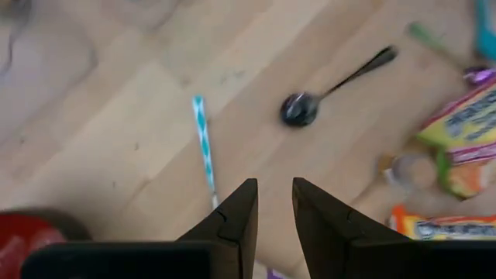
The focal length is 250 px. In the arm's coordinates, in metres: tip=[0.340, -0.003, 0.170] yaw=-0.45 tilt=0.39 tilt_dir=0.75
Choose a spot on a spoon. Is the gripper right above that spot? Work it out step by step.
Spoon: pixel (300, 110)
Where the gripper would land: (236, 160)
Error right in the picture ≈ 0.067 m
Error up in the picture ≈ 0.056 m
Picture right, in the arm's axes = (cos(yaw), sin(yaw)) = (cos(-0.45), sin(-0.45)) = (0.900, -0.435)
Picture up, in the arm's axes = (-sin(yaw), cos(yaw)) = (0.435, 0.900)
Move = error right * picture right + error up * picture up = 0.067 * (0.900, -0.435) + 0.056 * (0.435, 0.900) = (0.085, 0.021) m
Goal = tip + move = (0.340, -0.003) + (0.085, 0.021) = (0.425, 0.018) m
Distance to move = sqrt(0.085^2 + 0.021^2) = 0.088 m
Lined up (within 0.02 m)? 0.088 >= 0.02, so no
